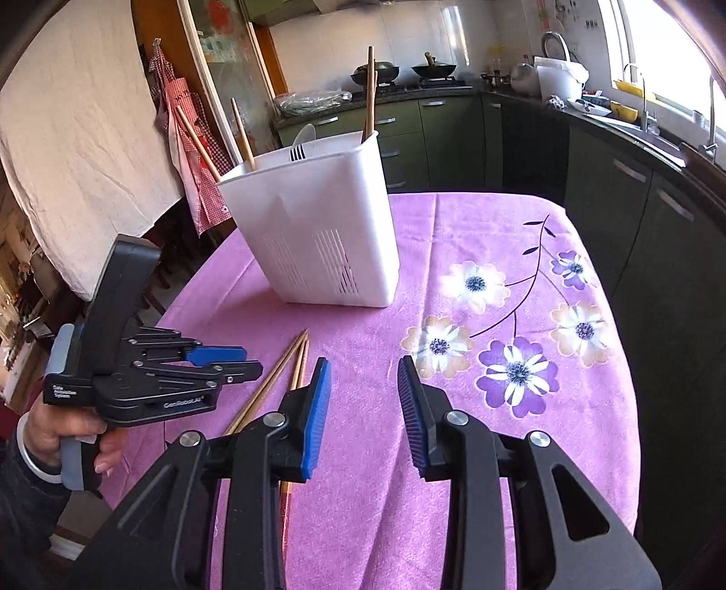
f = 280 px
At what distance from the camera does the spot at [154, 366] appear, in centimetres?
14.4 centimetres.

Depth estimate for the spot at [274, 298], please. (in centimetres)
32.8 centimetres.

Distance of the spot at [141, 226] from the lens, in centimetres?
81.4 centimetres.

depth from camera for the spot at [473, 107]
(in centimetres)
129.6 centimetres.

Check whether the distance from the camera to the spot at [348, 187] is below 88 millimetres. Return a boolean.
False

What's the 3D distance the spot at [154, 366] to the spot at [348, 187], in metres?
0.181 metres.

